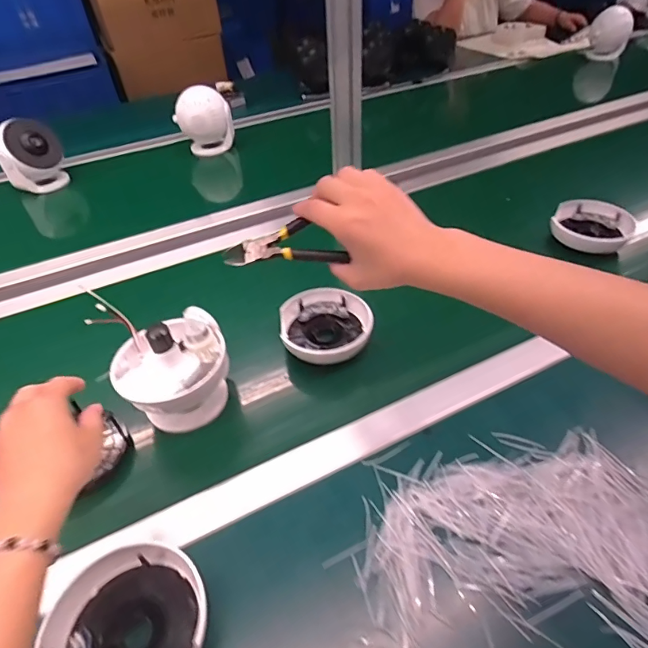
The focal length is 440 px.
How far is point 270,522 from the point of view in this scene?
39.5cm

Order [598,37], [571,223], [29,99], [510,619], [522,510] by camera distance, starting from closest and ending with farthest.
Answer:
[510,619]
[522,510]
[571,223]
[598,37]
[29,99]

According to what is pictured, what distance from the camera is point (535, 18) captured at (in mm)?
1712

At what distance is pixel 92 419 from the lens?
345 millimetres

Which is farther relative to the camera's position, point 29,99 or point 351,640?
point 29,99

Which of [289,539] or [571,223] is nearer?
[289,539]

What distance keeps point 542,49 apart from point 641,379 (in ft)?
5.74

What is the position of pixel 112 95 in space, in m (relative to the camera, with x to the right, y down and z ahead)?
(-0.968, -1.044, 2.023)

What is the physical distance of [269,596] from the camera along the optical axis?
14.35 inches

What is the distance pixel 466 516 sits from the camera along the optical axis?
0.40 meters

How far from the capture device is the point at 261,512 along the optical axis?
0.40 metres

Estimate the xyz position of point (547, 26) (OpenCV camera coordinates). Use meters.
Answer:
(0.842, -1.122, 1.669)

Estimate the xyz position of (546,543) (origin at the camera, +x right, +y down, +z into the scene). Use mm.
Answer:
(194, 191, 385)

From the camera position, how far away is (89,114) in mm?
1978

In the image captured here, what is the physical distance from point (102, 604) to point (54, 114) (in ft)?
7.21

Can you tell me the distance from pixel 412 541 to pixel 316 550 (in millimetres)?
85

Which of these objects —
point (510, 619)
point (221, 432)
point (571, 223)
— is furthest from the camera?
point (571, 223)

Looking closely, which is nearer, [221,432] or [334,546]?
[334,546]

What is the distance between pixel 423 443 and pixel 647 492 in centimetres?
20.8

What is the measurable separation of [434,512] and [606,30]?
168.8cm

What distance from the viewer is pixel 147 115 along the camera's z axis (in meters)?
2.02

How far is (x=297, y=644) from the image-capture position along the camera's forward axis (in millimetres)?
345

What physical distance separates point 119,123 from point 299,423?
1.98m
